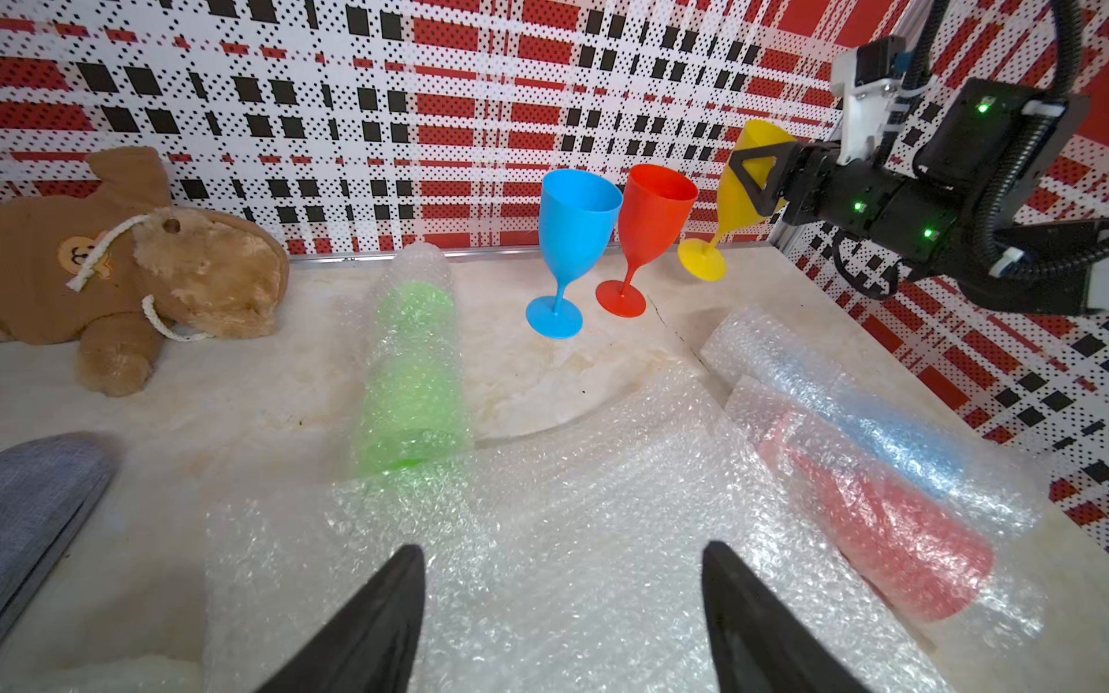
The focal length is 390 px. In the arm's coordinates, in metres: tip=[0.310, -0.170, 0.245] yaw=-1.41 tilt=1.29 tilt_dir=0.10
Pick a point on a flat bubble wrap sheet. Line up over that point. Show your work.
Flat bubble wrap sheet: at (570, 481)
Where the gripper would land: below the picture
Error right in the picture ≈ 0.055 m
Error up in the picture ≈ 0.144 m
Picture right, in the arm's axes = (cos(yaw), sin(yaw)) = (cos(-1.41), sin(-1.41)) = (0.160, -0.987)
Picture up, in the arm's axes = (-sin(yaw), cos(yaw)) = (0.987, 0.160)
Move = error right × picture right + error up × picture up = 0.055 × (0.160, -0.987) + 0.144 × (0.987, 0.160) = (0.151, -0.031) m
New position = tip + move = (0.310, -0.170) + (0.151, -0.031) = (0.461, -0.201) m
Distance to move = √(0.151² + (-0.031)²) = 0.154 m
Lined up to begin with (within 0.02 m)? 0.154 ≥ 0.02, so no
